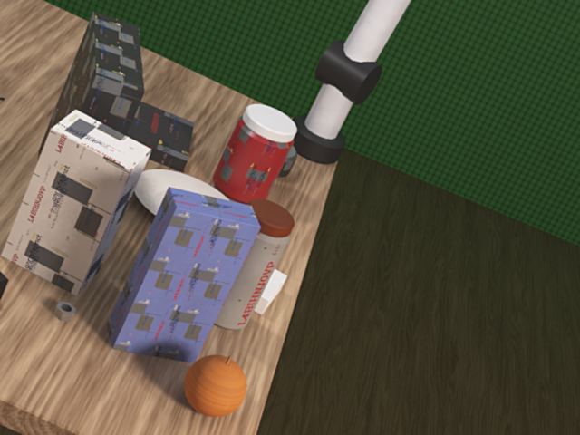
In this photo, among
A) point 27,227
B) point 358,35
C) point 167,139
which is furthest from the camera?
point 358,35

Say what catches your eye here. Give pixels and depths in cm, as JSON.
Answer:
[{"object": "box", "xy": [75, 201], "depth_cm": 146.4}]

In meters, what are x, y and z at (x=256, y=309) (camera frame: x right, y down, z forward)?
(-0.038, 0.106, 1.631)

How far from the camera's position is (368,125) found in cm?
444.7

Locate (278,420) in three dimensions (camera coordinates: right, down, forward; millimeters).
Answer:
(-25, 440, 3077)

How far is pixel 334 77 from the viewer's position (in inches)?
78.94

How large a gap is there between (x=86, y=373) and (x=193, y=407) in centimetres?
11.1

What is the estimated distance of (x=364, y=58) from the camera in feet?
6.557

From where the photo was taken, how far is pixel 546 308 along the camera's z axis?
4.113 meters

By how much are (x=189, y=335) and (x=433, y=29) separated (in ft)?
9.700

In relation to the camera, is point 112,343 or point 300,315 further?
point 300,315

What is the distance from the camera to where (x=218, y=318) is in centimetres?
156.2

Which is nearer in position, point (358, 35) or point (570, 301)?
point (358, 35)

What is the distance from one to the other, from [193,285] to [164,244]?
0.204ft

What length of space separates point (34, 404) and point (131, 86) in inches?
14.84

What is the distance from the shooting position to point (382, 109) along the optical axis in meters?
4.419

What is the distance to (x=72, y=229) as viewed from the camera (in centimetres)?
147.8

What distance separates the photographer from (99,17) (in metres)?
1.642
